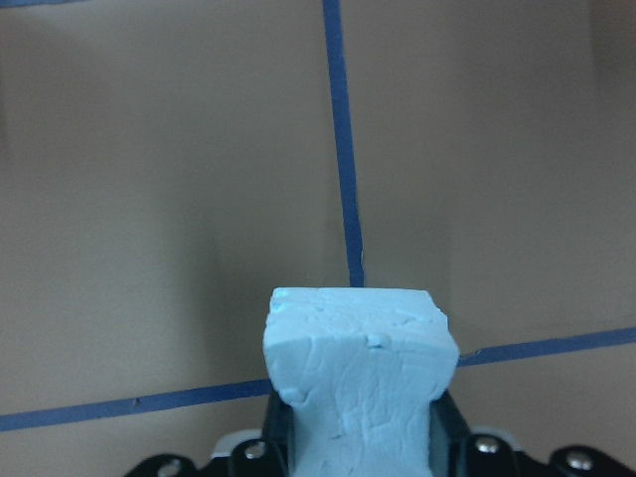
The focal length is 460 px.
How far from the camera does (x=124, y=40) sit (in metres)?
0.258

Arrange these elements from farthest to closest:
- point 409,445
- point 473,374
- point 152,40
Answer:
1. point 473,374
2. point 152,40
3. point 409,445

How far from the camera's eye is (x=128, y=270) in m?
0.269

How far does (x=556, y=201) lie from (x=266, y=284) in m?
0.181

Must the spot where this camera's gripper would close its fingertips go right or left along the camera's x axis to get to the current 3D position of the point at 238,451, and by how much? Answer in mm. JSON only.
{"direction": "left", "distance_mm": 32}

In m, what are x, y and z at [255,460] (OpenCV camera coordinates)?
(-0.015, 0.050, 0.105)

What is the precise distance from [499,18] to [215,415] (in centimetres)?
28.8

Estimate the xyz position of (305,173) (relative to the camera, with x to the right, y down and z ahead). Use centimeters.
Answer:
(-0.9, -3.9, 26.9)

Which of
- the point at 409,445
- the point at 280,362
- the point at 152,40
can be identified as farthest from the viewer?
the point at 152,40

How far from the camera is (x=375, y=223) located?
27.3 centimetres

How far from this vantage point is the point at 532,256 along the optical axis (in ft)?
0.915

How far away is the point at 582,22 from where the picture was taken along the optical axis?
0.269 m

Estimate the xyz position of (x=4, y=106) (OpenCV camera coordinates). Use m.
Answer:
(-0.178, -0.075, 0.258)

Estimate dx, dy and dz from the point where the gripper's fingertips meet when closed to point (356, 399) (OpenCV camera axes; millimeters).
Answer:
(-1, -8, -16)

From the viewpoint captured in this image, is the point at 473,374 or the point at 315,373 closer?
the point at 315,373

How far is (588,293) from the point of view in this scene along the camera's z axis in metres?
0.282

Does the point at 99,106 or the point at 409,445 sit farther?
the point at 99,106

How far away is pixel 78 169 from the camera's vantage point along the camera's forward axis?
263mm

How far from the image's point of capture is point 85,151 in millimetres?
262

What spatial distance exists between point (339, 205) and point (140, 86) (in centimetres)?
13.1

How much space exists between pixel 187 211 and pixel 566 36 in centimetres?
24.4

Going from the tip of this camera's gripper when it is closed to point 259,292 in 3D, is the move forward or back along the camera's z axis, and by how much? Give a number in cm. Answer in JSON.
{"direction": "forward", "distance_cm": 11.3}

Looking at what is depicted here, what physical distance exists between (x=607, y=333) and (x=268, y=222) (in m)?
0.220

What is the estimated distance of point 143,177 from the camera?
10.42 inches

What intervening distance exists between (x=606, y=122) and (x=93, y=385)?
34.3 centimetres

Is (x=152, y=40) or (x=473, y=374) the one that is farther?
(x=473, y=374)

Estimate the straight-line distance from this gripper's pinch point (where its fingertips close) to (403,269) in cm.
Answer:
12.8
